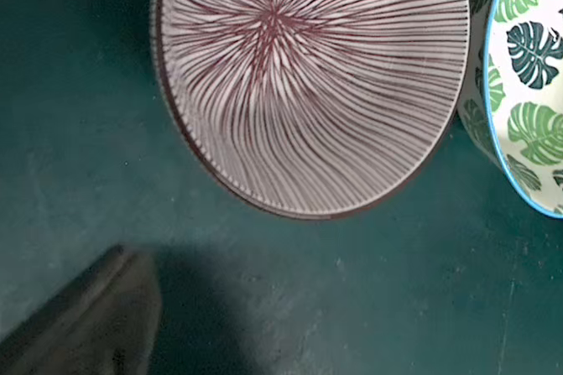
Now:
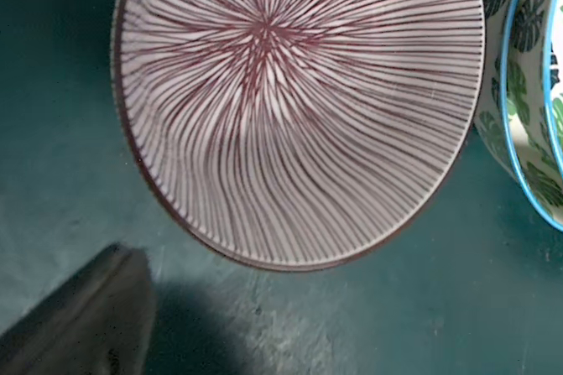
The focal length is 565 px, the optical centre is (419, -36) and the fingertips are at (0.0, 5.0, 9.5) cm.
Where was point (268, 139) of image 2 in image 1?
[274, 113]
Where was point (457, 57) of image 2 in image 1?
[444, 45]
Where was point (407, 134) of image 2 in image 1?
[398, 113]
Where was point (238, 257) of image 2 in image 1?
[254, 200]
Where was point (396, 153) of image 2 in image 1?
[388, 129]
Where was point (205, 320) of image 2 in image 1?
[212, 283]
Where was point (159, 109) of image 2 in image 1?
[182, 78]
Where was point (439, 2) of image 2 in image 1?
out of view
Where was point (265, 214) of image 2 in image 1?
[273, 173]
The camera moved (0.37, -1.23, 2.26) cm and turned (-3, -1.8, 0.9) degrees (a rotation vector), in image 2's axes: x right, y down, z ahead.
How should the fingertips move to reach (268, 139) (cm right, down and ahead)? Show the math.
Match in image 1: (274, 113)
Lens distortion: small
With the camera's turn undone = (274, 113) rotated by (3, 1.8, -0.9) degrees = (297, 83)
Disparity in y = 83 - 139 = -56 px
Pixels from centre = 83 - (-36) = 119 px
Depth = (focal length * move down - pixels from centre * move ahead) / disparity = (565 * (-1.23) - 119 * 2.26) / (-56) = (-694.95 - 268.94) / (-56) = -963.89 / (-56) = 17.2 cm
Right of the camera ~ -4.6 cm
Down from the camera ~ 5.0 cm
Offset = (right, down, depth) - fingertips = (-4.6, 5.0, 17.2) - (0.0, 5.0, 9.5) = (-4.6, 0.0, 7.7) cm
If I closed now, would that point be between the fingertips? no
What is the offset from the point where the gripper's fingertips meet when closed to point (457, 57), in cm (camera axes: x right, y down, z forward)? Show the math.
Match in image 1: (444, 45)
Lens distortion: small
With the camera's turn undone = (444, 45) rotated by (3, 1.8, -0.9) degrees = (463, 15)
Disparity in y = 15 - 57 = -42 px
Pixels from centre = 15 - (-36) = 51 px
Depth = (focal length * move down - pixels from centre * move ahead) / disparity = (565 * (-1.23) - 51 * 2.26) / (-42) = (-694.95 - 115.26) / (-42) = -810.21 / (-42) = 19.3 cm
Right of the camera ~ 1.3 cm
Down from the camera ~ 3.0 cm
Offset = (right, down, depth) - fingertips = (1.3, 3.0, 19.3) - (0.0, 5.0, 9.5) = (1.3, -2.0, 9.8) cm
If I closed now, would that point be between the fingertips? no
